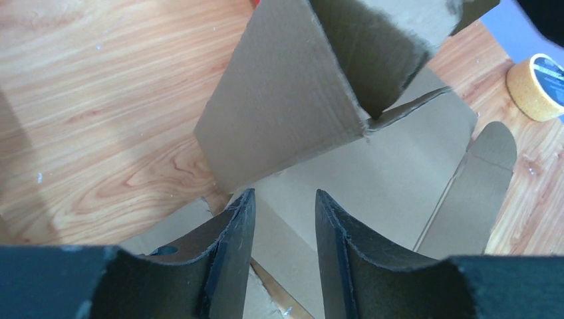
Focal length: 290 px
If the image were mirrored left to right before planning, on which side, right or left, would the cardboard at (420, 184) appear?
left
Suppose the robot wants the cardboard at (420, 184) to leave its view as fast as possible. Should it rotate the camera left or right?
left
